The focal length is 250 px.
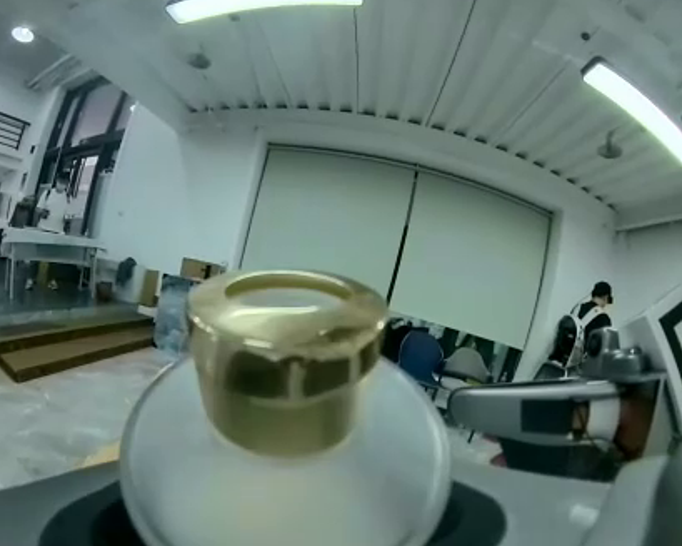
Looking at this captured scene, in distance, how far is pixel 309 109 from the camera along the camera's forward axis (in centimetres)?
249.4

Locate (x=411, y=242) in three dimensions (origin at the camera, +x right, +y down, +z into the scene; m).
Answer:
(0.711, -0.309, 2.656)

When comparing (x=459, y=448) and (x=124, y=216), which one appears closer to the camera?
(x=459, y=448)

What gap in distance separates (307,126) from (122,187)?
2524 mm

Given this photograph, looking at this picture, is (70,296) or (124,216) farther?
(124,216)

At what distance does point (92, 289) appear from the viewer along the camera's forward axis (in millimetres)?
2107

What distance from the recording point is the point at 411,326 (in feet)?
8.62

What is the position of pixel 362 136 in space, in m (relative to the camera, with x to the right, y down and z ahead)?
(0.255, -1.351, 2.481)

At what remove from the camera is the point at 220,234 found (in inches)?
97.27

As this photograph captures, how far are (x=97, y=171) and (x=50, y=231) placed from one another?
183.2 centimetres

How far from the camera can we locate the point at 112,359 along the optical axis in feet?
4.54

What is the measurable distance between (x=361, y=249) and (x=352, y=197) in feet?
1.79

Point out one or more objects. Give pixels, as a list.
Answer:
- container [282, 463]
- gold cap [285, 359]

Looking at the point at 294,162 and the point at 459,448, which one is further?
the point at 294,162

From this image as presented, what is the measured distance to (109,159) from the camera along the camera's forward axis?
9.570 ft

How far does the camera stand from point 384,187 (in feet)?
8.83

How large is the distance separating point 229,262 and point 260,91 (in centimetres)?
177.2

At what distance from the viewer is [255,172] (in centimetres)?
257.2
